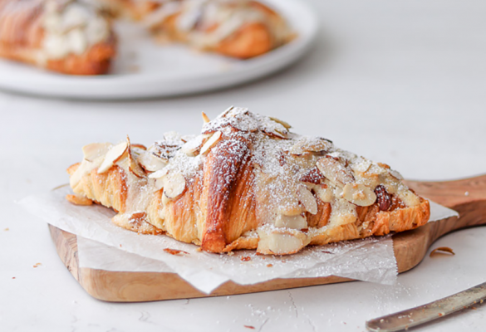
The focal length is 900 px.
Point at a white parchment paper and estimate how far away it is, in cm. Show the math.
Position in the image: (202, 263)
Edge pixels: (22, 203), (395, 270)
Apparent span = sqrt((395 - 22)^2 + (270 - 203)^2) = 379 px
Physical span: about 16.0 cm
Depth = focal length * physical span / apparent span = 900 * 16.0 / 379 = 38.0 cm
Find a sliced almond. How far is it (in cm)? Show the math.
Position in the image: (281, 241)
Edge pixels: (258, 241), (309, 241)
Apparent span = 309 - 258 = 51 px
Physical span: about 2.1 cm
Depth = focal length * physical span / apparent span = 900 * 2.1 / 51 = 37.1 cm
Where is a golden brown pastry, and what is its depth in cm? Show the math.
Position in the image: (247, 187)
Edge pixels: (68, 172), (427, 202)
Apparent span = sqrt((427 - 68)^2 + (202 - 172)^2) = 360 px
Physical span: about 15.7 cm
Depth = focal length * physical span / apparent span = 900 * 15.7 / 360 = 39.2 cm
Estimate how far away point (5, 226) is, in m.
0.44
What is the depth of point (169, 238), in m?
0.39
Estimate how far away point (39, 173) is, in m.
0.51
